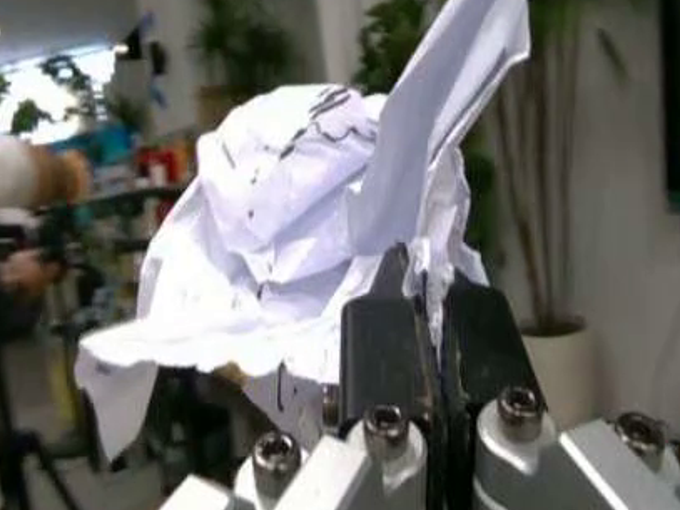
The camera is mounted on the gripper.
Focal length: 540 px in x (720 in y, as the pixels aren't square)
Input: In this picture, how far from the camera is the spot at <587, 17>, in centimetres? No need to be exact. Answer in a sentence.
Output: The range from the camera to the spot at <587, 17> is 237 cm.
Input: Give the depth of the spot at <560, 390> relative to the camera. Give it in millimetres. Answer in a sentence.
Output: The spot at <560, 390> lies at roughly 2373 mm from the camera.
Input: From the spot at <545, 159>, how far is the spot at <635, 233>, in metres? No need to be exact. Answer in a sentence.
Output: The 3D distance between the spot at <545, 159> and the spot at <635, 233> comes to 0.48 m.
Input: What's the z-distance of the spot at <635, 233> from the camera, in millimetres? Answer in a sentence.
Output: The depth of the spot at <635, 233> is 2338 mm.
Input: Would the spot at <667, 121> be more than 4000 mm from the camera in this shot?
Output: No.
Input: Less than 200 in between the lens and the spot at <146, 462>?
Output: Yes.
